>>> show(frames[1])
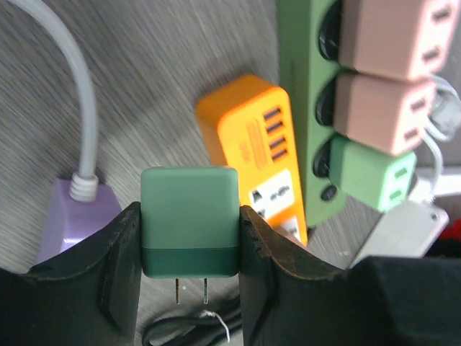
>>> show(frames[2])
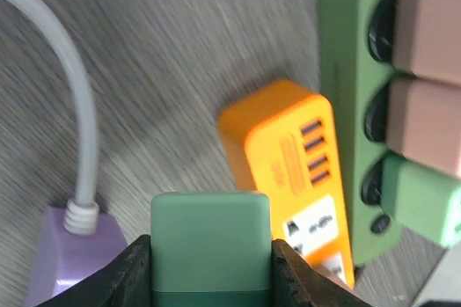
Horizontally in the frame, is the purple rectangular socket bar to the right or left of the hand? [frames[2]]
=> Left
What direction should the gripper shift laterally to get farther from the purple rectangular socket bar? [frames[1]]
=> Right
